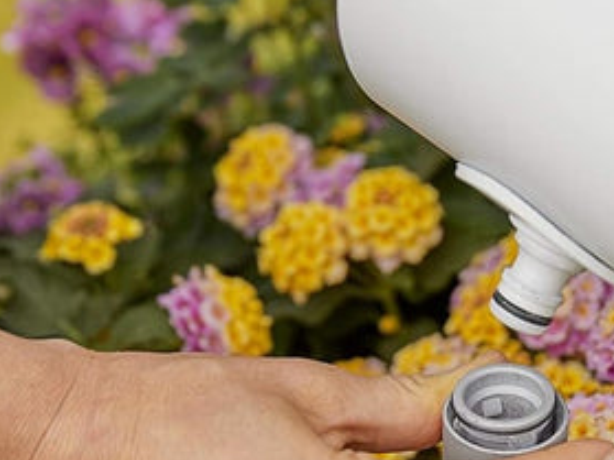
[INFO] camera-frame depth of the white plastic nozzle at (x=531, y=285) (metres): 0.79
